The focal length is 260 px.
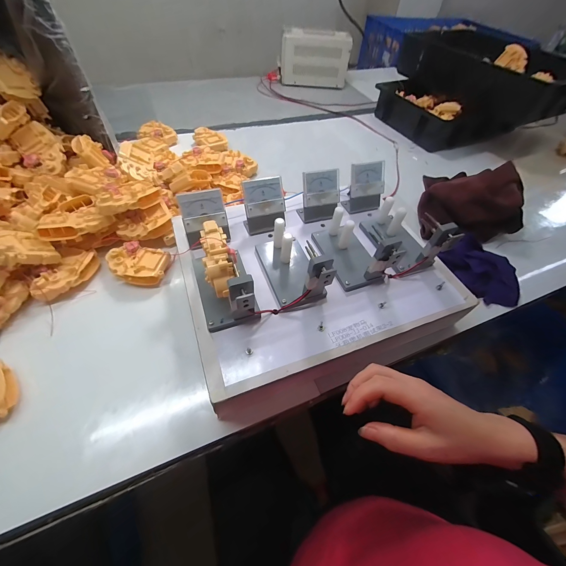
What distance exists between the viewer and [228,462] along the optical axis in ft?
1.39

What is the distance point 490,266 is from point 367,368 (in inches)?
15.40

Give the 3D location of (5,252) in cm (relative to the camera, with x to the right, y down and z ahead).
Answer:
(-37.5, -4.0, 35.2)

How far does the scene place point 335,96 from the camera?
3.569 feet

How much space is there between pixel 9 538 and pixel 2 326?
25.5 cm

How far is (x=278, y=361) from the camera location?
0.32 meters

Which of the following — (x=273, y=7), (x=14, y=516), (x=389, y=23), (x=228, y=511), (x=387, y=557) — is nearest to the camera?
(x=387, y=557)

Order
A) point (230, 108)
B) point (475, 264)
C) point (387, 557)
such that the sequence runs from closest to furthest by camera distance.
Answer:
point (387, 557), point (475, 264), point (230, 108)

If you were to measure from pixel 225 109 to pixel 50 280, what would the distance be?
0.78 metres

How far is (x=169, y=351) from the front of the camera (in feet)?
1.27

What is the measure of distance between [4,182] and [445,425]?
76.5 cm

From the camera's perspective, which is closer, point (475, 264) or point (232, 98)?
point (475, 264)

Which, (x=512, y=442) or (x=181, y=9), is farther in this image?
(x=181, y=9)

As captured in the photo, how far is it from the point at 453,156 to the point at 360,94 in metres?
0.50

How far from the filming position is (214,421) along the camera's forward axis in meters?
0.33

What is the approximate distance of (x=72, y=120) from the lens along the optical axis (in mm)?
554

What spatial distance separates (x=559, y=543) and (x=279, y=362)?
89.5 centimetres

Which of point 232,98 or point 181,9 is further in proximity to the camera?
point 181,9

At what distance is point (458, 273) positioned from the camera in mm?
504

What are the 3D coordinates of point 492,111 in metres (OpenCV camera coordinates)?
(0.640, -0.524, 0.803)

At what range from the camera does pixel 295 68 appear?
1.01 metres

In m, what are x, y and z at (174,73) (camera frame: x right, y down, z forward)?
(-0.925, -1.778, 2.232)

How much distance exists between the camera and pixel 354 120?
890 millimetres
